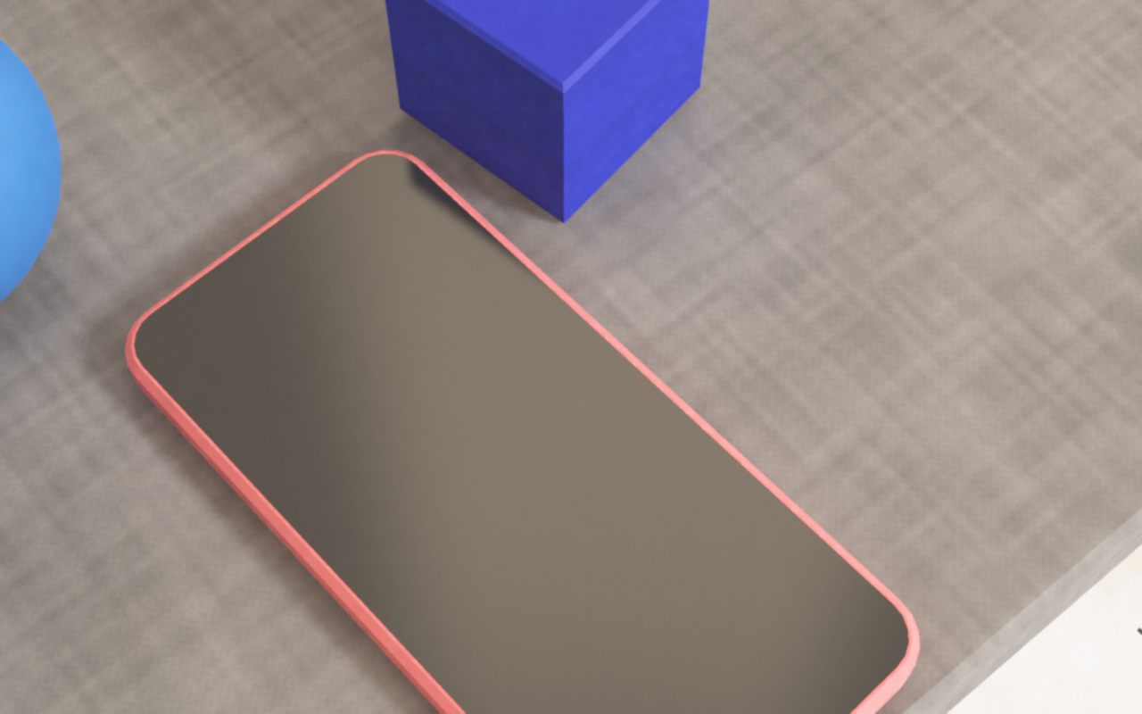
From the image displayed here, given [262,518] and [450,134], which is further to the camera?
[450,134]

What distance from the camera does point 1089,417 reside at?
1.070ft

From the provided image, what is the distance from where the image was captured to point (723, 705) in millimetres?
291

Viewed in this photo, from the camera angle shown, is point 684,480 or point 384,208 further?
point 384,208

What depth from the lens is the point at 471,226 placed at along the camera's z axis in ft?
1.104

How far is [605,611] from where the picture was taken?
0.980 feet

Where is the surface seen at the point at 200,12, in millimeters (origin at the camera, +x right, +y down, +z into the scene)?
(-79, -73, 372)

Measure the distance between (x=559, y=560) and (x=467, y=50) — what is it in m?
0.095

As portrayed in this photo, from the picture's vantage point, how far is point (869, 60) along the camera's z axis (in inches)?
14.42

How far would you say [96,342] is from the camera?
333mm

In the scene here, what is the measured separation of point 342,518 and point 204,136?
0.312 feet

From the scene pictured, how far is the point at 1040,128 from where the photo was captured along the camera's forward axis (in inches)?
14.10

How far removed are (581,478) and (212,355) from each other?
72mm

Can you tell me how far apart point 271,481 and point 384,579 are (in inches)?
1.10

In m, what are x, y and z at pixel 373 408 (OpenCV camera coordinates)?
(-0.036, 0.009, 0.317)

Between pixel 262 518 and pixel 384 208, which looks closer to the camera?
pixel 262 518

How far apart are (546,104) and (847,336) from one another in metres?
0.073

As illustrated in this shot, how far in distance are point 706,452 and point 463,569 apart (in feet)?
0.159

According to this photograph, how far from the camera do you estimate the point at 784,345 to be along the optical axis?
1.093ft

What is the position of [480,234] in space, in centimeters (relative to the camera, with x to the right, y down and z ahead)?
(-1.7, -2.3, 33.6)

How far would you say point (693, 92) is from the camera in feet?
1.182
